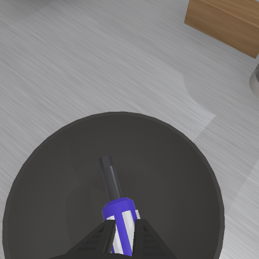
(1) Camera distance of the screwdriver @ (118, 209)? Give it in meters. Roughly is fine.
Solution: Roughly 0.17 meters.
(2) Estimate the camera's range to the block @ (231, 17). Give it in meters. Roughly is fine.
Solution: I'd say 0.25 meters.
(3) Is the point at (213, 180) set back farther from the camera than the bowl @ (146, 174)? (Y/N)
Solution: N.
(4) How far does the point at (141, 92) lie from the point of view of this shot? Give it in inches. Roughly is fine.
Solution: It's about 10 inches away.
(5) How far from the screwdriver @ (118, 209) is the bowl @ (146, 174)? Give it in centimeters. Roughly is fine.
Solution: I get 5 centimeters.
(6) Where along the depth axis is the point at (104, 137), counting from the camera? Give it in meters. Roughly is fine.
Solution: I'd say 0.21 meters.
